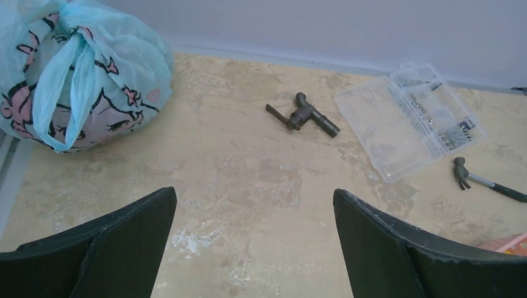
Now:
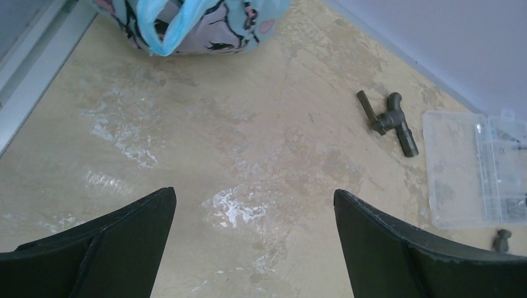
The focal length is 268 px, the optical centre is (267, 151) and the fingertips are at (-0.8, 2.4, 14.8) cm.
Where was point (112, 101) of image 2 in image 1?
[64, 199]
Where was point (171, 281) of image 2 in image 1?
out of view
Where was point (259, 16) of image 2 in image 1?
[140, 92]
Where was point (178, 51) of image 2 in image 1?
[92, 142]
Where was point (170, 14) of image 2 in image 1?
[67, 120]
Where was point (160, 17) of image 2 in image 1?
[62, 125]
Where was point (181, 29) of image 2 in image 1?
[75, 127]
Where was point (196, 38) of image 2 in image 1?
[94, 127]
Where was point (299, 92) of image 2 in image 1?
[215, 128]
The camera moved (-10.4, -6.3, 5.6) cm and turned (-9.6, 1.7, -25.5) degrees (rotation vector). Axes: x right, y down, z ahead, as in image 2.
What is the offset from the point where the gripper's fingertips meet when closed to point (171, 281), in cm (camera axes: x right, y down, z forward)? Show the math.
Match in image 1: out of view, so can't triangulate
Estimated depth ≈ 28.0 cm
Right of the camera ≈ -10.2 cm
Down from the camera ≈ 13.8 cm
Offset = (right, down, depth) − fingertips = (-10.2, 13.8, 28.0) − (-0.8, 2.4, 14.8) = (-9.4, 11.4, 13.2) cm
If I closed now, would that point be between the fingertips? no
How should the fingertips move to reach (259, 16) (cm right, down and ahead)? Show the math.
Match in image 1: (140, 92)
Lens distortion: small
With the camera's turn undone = (140, 92) rotated by (9.6, -1.7, 25.5) degrees = (172, -14)
Disparity in x = 172 − 259 = -87 px
Pixels from centre = 172 − 267 = -95 px
Depth = (focal length × move right − pixels from centre × move ahead) / disparity = (268 × (-10.4) − (-95) × 5.6) / (-87) = (-2787.2 − (-532)) / (-87) = -2255.2 / (-87) = 25.9 cm
Right of the camera = (x − centre x) × depth / focal length = (259 − 267) × 25.9 / 268 = -0.8 cm
Down from the camera = (y − centre y) × depth / focal length = (16 − 151) × 25.9 / 268 = -13.0 cm
Offset = (right, down, depth) − fingertips = (-0.8, -13.0, 25.9) − (-0.8, 2.4, 14.8) = (0.0, -15.4, 11.1) cm
If I closed now, would that point be between the fingertips? no
